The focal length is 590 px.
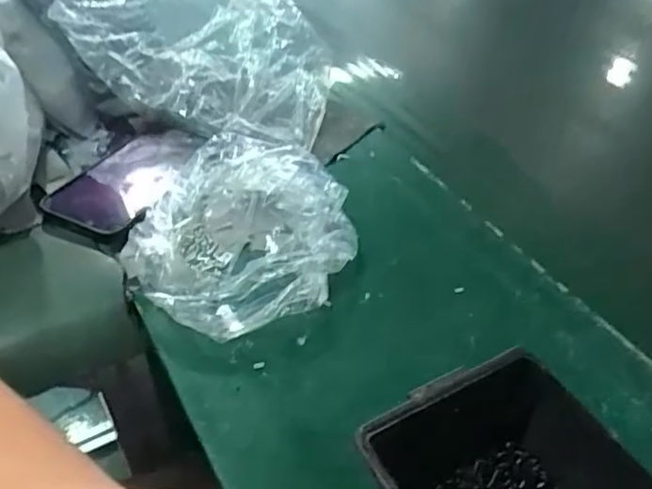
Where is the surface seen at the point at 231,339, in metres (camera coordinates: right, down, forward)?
(-0.062, 0.063, 0.395)

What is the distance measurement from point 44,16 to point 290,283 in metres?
0.350

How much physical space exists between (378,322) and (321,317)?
0.041 metres

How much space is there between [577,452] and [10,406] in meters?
0.286

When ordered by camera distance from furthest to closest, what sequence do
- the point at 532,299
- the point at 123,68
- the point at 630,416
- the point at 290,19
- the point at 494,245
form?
1. the point at 290,19
2. the point at 123,68
3. the point at 494,245
4. the point at 532,299
5. the point at 630,416

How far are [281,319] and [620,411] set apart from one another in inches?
8.97

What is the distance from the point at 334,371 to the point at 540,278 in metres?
0.182

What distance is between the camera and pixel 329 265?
1.408ft

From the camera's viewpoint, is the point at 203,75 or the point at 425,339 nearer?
the point at 425,339

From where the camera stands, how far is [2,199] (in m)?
0.444

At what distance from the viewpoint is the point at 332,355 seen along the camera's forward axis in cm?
38.9

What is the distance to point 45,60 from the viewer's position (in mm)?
544

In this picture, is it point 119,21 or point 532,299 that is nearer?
point 532,299

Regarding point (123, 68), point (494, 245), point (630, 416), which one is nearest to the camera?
point (630, 416)

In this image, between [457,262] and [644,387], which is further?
[457,262]

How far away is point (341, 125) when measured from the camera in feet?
1.989

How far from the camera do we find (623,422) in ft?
1.182

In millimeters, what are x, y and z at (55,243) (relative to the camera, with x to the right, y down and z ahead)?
(-199, -1, 445)

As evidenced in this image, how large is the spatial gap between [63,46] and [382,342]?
39.3cm

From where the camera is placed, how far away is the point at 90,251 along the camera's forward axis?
442mm

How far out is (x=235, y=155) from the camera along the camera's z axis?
47.5cm

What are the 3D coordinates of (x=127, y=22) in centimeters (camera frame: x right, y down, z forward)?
(-18.9, -21.3, 57.5)

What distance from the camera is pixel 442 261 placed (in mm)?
476
